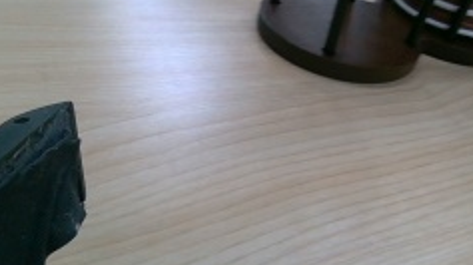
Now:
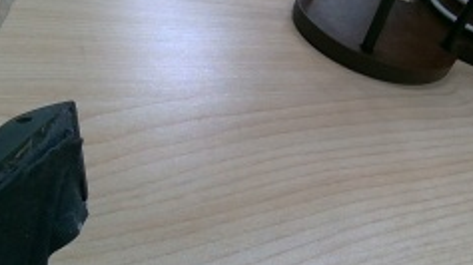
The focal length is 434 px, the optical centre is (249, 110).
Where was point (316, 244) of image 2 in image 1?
[276, 246]
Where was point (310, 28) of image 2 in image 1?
[272, 37]
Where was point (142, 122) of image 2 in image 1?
[103, 141]
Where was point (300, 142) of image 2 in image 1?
[262, 148]
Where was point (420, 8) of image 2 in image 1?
[385, 8]
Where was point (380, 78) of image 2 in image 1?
[344, 80]
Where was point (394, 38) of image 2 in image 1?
[357, 40]
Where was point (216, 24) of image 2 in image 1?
[180, 41]
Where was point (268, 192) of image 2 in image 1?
[229, 199]
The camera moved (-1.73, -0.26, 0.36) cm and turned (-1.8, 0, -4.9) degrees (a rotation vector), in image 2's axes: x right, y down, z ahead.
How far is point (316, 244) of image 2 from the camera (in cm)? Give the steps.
In image 1: (276, 246)
Lens distortion: small
Without the rotation = (276, 246) rotated by (1.8, 0, 4.9) degrees = (265, 233)
Parallax in x = 265 - 316 = -51 px
Pixels from centre = 265 - 249 = 16 px
Depth = (focal length * move right - pixels from centre * move ahead) / parallax = (434 * (-1.73) - 16 * 0.36) / (-51) = (-750.82 - 5.76) / (-51) = -756.58 / (-51) = 14.8 cm
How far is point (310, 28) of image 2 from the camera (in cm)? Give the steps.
In image 1: (272, 37)
Lens distortion: small
Without the rotation = (272, 37) rotated by (1.8, 0, 4.9) degrees = (279, 25)
Parallax in x = 279 - 310 = -31 px
Pixels from centre = 279 - 249 = 30 px
Depth = (focal length * move right - pixels from centre * move ahead) / parallax = (434 * (-1.73) - 30 * 0.36) / (-31) = (-750.82 - 10.8) / (-31) = -761.62 / (-31) = 24.6 cm
